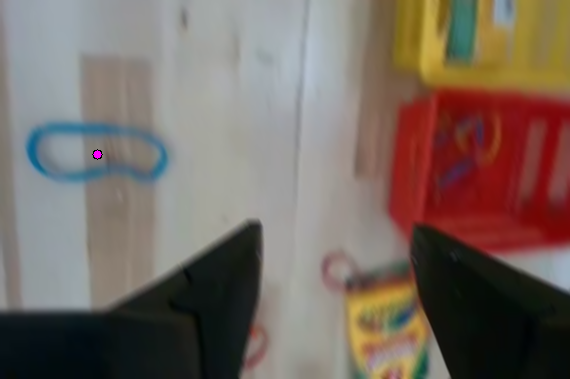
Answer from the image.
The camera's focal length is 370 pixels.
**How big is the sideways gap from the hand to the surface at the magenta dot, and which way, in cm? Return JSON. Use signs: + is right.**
{"right_cm": -13.2}

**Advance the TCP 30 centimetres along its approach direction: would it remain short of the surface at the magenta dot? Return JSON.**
{"result": false}

